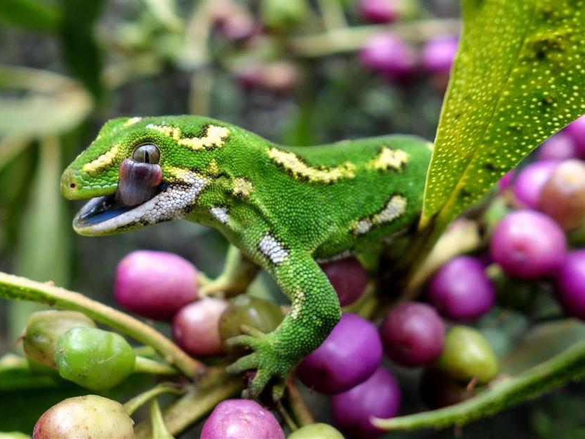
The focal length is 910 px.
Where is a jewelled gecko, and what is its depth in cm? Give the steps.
Position in the image: (256, 209)
Edge pixels: (69, 167), (400, 240)
Size in the image = sqrt((400 - 69)**2 + (240 - 167)**2) = 339 px
Real size ~ 4.0 cm
Depth = focal length * real size / size in the image = 910 * 4.0 / 339 = 10.7 cm
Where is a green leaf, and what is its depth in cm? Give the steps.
Position in the image: (43, 232)
Edge pixels: (15, 337), (56, 138)
Size in the image = sqrt((56 - 15)**2 + (337 - 138)**2) = 203 px
Real size ~ 3.9 cm
Depth = focal length * real size / size in the image = 910 * 3.9 / 203 = 17.5 cm
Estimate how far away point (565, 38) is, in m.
0.081
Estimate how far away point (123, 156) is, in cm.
9.8
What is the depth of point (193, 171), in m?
0.104
